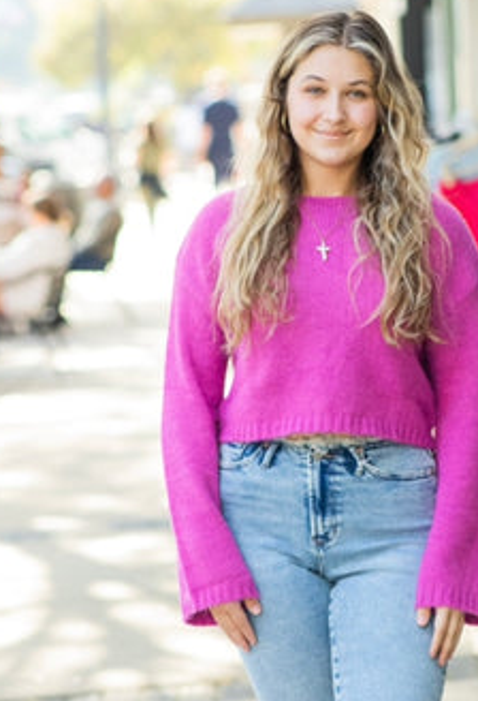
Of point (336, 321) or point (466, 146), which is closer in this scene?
point (336, 321)

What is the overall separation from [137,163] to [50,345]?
11981 mm

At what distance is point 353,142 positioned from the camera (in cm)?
402

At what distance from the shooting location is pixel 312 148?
4.02 m

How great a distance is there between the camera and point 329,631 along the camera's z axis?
4037 mm

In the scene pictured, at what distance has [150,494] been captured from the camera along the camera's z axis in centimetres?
1097

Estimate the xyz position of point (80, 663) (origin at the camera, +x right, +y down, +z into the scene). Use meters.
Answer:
(-0.52, 1.03, 7.61)

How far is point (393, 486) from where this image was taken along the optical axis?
3985 mm

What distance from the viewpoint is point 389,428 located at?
3955 mm

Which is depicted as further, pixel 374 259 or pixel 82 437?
pixel 82 437

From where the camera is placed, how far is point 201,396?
160 inches

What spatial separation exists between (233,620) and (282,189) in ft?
2.48

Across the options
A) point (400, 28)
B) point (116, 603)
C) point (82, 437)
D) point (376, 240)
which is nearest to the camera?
point (376, 240)

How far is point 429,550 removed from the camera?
3.93 m

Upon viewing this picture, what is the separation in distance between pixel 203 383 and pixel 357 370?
0.30 meters

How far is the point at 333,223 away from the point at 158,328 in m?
16.0

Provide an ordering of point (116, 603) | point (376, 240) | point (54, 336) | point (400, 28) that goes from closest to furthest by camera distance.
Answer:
1. point (376, 240)
2. point (116, 603)
3. point (54, 336)
4. point (400, 28)

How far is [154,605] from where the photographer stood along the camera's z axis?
841 centimetres

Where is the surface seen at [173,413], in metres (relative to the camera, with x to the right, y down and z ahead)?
(-0.11, 0.11, 4.05)

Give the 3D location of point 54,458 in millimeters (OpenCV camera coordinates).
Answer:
(-973, 570, 12248)

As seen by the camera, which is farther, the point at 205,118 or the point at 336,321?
the point at 205,118

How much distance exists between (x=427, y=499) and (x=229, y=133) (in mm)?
25729

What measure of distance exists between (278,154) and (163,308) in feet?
57.6
